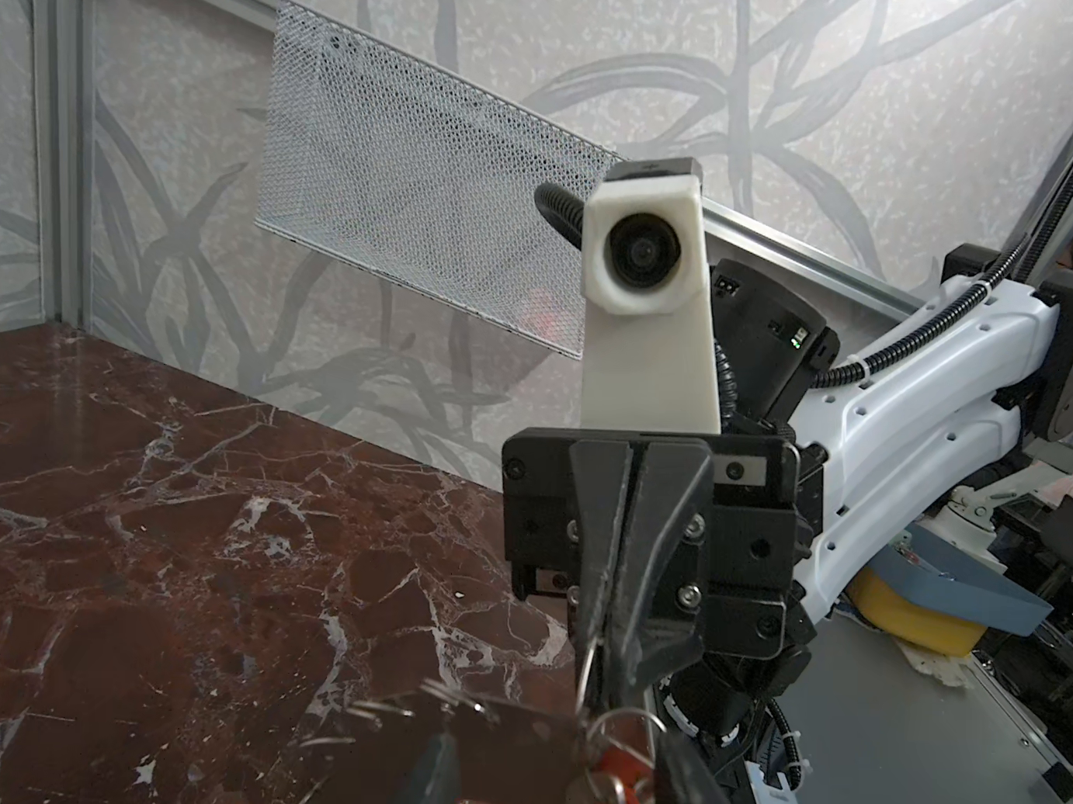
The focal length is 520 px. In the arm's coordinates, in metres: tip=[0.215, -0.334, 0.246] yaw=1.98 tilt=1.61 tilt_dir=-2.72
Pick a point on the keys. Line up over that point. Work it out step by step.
Keys: at (620, 786)
Spot straight below the gripper: below the image
Error right in the image ≈ 0.015 m
Error up in the image ≈ 0.002 m
Image right, in the arm's axes = (cos(yaw), sin(yaw)) = (cos(1.98), sin(1.98)) = (-0.398, 0.917)
Image up, in the arm's axes = (-sin(yaw), cos(yaw)) = (-0.917, -0.398)
Move = error right × image right + error up × image up = 0.015 × (-0.398, 0.917) + 0.002 × (-0.917, -0.398) = (-0.008, 0.013) m
New position = tip + move = (0.215, -0.334) + (-0.008, 0.013) = (0.207, -0.321) m
Length of the move = √((-0.008)² + 0.013²) = 0.015 m
Lined up to begin with (within 0.02 m)? 0.015 < 0.02, so yes
